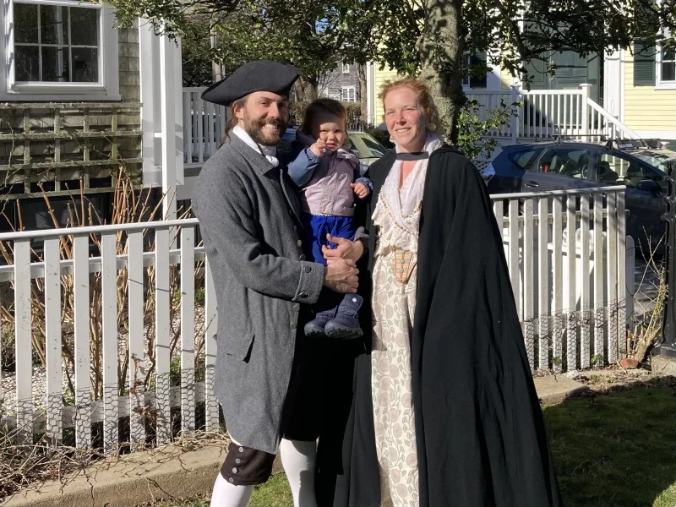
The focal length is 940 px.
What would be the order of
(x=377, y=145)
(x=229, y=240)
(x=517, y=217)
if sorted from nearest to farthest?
(x=229, y=240) < (x=517, y=217) < (x=377, y=145)

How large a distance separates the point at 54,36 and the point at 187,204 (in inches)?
111

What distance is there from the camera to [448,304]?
3.55 m

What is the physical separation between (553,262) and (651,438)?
4.81ft

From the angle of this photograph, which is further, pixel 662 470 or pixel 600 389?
pixel 600 389

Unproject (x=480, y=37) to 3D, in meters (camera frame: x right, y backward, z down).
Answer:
(1.12, -7.45, -1.70)

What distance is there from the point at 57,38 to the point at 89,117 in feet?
3.20

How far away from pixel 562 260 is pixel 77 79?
271 inches

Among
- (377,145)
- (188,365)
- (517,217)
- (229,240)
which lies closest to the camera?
(229,240)

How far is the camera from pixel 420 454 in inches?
143

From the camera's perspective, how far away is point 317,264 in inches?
130

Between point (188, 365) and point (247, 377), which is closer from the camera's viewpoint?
point (247, 377)

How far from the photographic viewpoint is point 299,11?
7102 millimetres

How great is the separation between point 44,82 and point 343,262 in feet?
27.6

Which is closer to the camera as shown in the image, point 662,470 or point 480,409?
point 480,409

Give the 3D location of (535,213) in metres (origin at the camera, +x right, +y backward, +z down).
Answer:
(1.36, -6.50, -0.28)

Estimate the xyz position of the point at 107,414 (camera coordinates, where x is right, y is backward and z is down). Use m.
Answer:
(-1.11, -4.55, 0.78)

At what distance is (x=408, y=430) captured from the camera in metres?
3.69

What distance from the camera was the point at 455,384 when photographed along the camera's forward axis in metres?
3.57

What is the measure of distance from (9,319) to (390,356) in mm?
2201

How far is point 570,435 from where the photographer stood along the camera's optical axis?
5.36 meters

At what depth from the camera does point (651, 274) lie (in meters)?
11.3

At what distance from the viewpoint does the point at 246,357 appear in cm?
331
